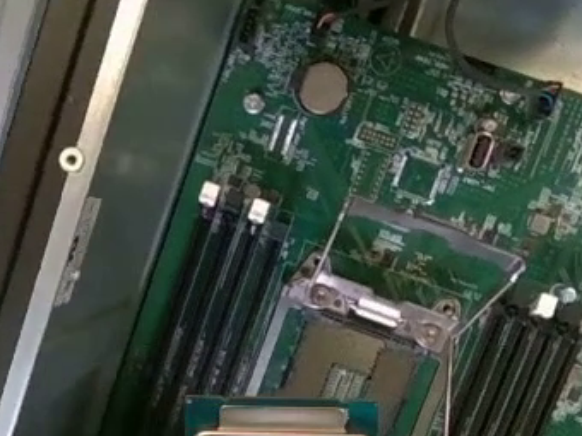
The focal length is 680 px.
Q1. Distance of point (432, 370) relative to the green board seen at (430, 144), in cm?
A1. ~9.0 centimeters

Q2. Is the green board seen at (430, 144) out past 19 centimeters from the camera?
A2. Yes

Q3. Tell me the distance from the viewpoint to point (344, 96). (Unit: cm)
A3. ~27.3 centimeters

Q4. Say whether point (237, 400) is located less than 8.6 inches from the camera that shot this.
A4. Yes

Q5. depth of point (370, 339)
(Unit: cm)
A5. ~27.1 centimeters

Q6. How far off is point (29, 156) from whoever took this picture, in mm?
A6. ~127 millimeters

